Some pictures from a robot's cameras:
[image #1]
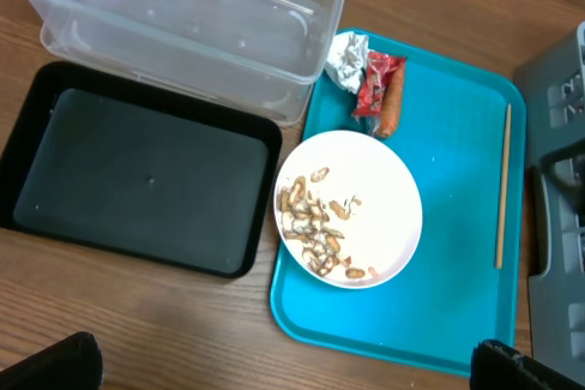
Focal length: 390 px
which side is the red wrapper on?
right
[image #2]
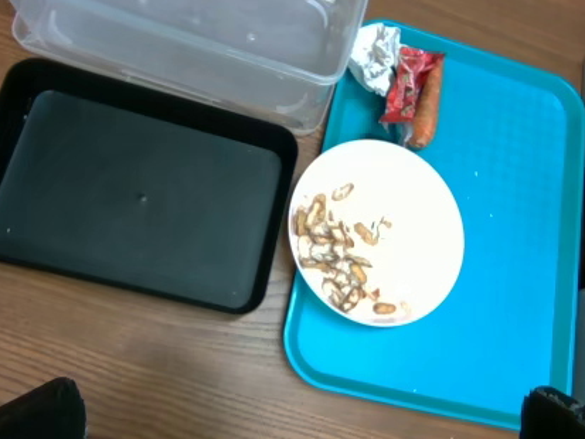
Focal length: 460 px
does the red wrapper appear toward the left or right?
right
